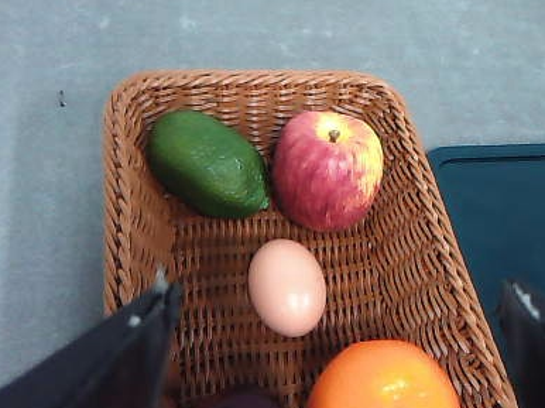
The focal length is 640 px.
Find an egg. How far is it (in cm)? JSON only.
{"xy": [287, 287], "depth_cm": 35.7}
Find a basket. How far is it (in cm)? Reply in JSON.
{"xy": [130, 218], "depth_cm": 35.0}
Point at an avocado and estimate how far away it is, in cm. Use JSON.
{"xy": [209, 165], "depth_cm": 38.4}
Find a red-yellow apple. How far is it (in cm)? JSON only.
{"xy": [326, 170], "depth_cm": 37.8}
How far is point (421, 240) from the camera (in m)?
0.395
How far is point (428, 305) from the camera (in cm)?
37.9
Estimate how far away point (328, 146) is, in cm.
38.3
